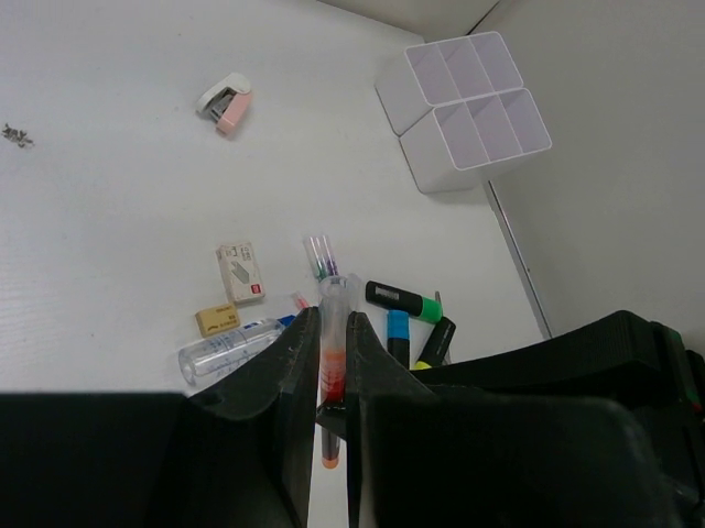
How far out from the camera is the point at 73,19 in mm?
396

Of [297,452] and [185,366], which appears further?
[185,366]

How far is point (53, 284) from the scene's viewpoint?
0.32 metres

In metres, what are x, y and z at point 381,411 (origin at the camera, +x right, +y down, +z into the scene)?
(0.003, 0.013, 0.040)

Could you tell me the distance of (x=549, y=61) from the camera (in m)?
0.72

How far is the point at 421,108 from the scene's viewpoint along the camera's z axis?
1.891ft

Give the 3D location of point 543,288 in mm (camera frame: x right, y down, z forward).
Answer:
(353, 33, 774)

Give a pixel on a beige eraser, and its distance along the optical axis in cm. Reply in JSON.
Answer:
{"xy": [218, 321], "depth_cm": 36.7}

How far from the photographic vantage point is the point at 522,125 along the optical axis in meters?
0.62

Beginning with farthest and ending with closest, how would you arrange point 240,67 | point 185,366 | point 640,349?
point 240,67
point 185,366
point 640,349

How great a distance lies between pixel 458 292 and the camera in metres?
0.58

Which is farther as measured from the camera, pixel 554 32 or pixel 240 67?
pixel 554 32

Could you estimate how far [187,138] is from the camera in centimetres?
42.4

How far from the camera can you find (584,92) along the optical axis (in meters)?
0.68

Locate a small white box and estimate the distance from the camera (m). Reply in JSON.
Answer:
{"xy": [241, 272], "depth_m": 0.392}

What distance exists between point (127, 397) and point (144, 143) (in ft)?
1.38

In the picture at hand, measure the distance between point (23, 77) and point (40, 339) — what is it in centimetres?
22.2

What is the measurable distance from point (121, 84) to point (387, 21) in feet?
1.60

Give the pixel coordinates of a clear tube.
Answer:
[225, 350]

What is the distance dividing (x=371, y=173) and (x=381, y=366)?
49.3 cm
